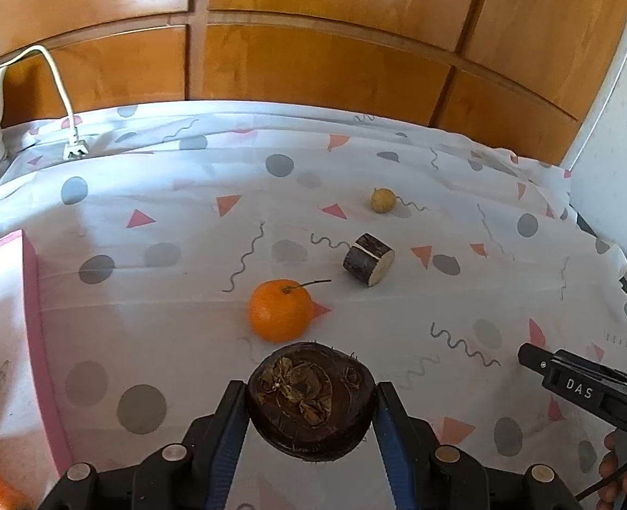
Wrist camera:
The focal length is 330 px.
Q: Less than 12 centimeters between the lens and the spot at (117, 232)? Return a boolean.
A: False
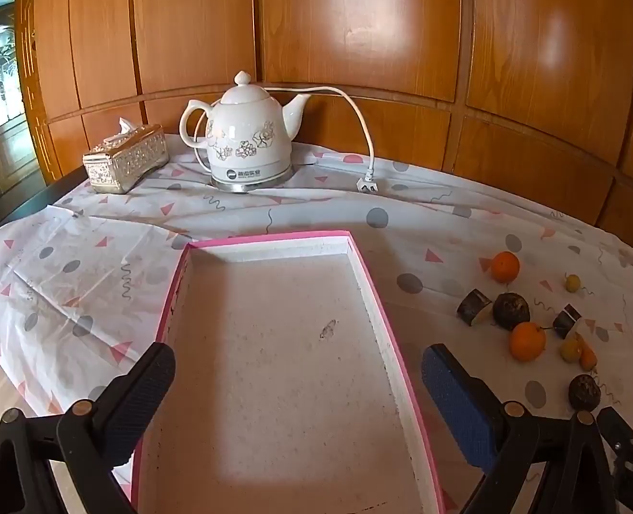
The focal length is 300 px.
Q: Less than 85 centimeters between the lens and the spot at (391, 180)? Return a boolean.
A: True
